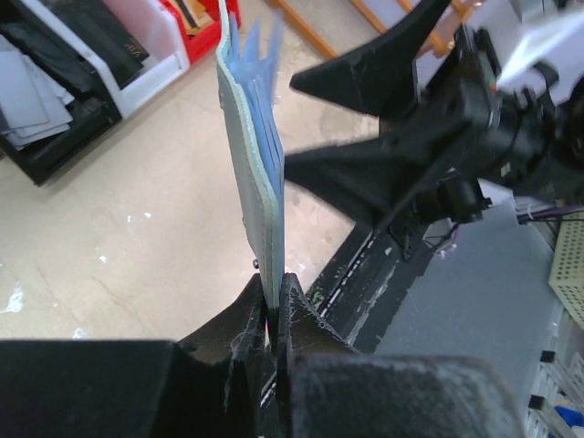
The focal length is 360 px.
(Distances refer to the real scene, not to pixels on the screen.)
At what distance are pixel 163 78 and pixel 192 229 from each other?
19.6 centimetres

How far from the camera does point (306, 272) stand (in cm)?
53.6

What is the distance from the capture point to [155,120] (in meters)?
0.466

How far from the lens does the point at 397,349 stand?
1.924 feet

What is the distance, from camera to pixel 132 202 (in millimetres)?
430

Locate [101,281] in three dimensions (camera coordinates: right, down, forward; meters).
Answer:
(-0.219, 0.067, 0.396)

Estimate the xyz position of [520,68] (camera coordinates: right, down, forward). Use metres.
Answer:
(0.116, -0.079, 0.182)

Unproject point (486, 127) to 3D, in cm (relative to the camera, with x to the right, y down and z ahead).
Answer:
(8.3, -4.2, 15.4)

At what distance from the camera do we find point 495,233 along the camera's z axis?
2.643 ft

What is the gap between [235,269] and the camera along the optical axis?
480mm

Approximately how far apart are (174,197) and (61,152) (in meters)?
0.132

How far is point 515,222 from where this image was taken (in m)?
0.860

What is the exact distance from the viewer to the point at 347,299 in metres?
0.561

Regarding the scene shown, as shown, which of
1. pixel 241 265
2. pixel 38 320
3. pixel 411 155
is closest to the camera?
pixel 411 155

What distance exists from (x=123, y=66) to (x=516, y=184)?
0.448 m

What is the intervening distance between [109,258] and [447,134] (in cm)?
38.2

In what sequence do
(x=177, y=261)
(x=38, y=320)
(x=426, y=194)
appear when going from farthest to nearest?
(x=426, y=194)
(x=177, y=261)
(x=38, y=320)

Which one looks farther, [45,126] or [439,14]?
[45,126]

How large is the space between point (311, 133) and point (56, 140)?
366 millimetres

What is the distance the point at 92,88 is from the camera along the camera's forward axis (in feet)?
1.265

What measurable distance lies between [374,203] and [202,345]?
6.19 inches

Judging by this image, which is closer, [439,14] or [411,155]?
[411,155]

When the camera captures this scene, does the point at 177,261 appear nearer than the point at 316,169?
No
